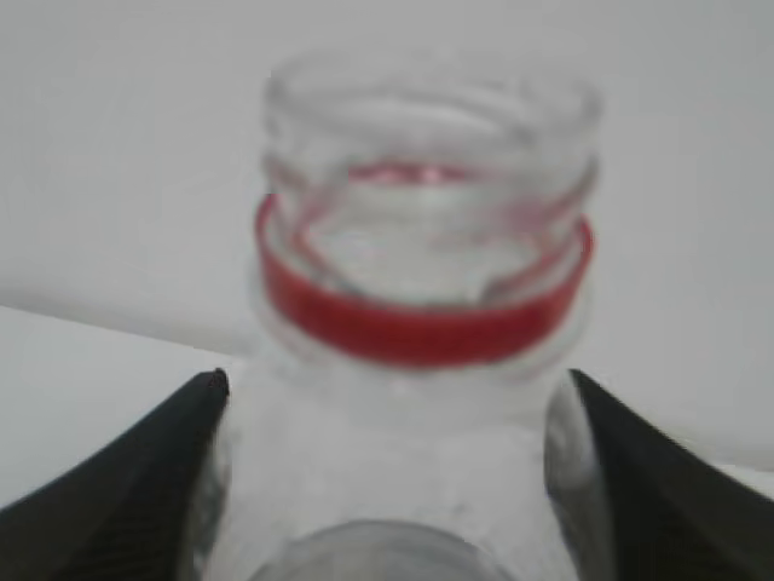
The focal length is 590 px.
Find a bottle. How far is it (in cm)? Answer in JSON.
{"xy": [423, 233], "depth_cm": 31.4}
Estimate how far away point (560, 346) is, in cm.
32.6
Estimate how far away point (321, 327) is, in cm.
35.4
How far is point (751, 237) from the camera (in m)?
0.269
